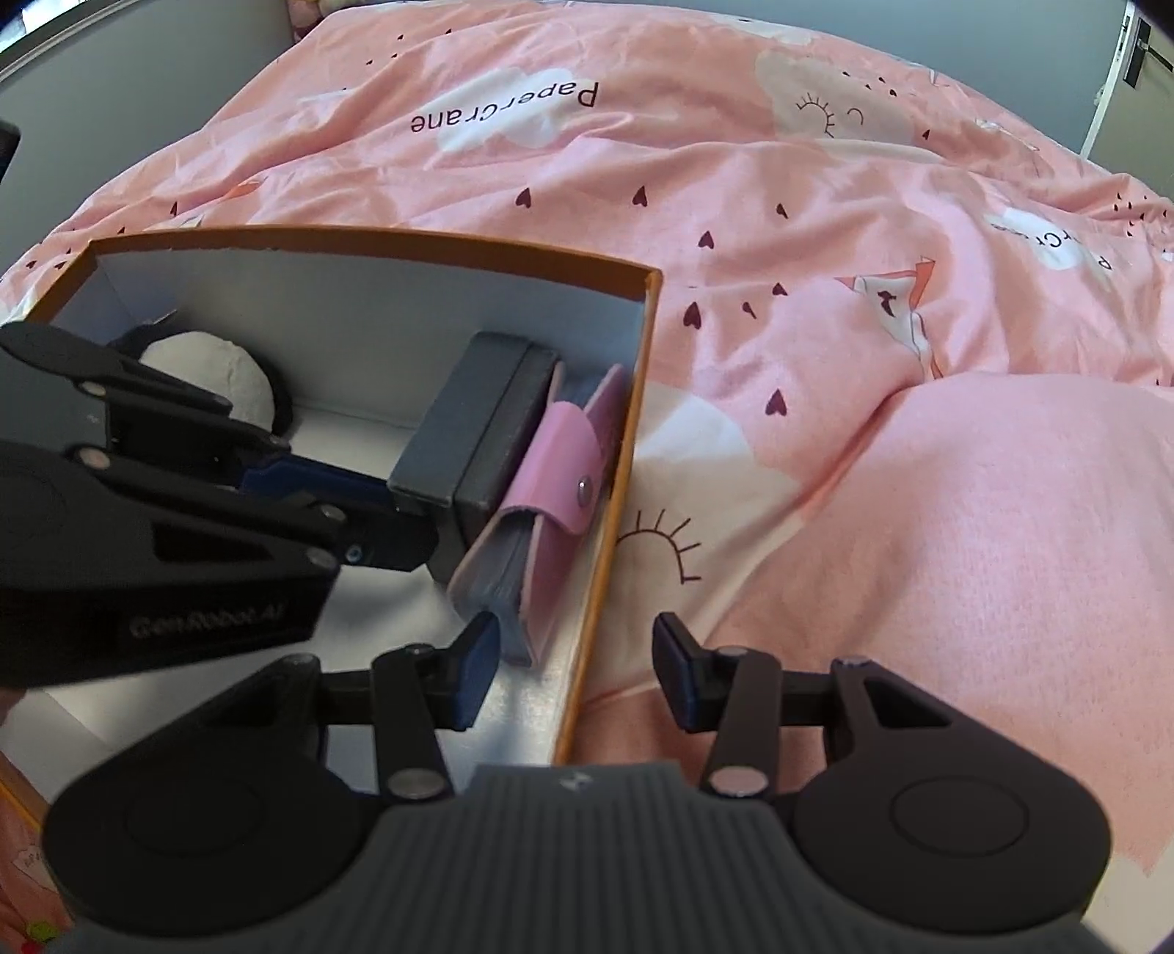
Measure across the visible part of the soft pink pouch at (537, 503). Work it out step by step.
True size ≈ 2.8 cm
Endpoints: (506, 492), (590, 523)
Size in pixels = √((590 − 506)² + (523 − 492)²) = 90 px
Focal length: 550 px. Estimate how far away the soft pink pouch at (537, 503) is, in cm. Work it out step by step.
Depth = focal length × true size / size in pixels = 550 × 2.8 / 90 = 17.1 cm
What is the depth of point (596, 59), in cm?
37.2
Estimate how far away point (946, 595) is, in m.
0.139
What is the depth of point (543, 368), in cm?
19.7
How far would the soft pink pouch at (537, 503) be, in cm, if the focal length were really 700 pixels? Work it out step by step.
Depth = focal length × true size / size in pixels = 700 × 2.8 / 90 = 21.8 cm
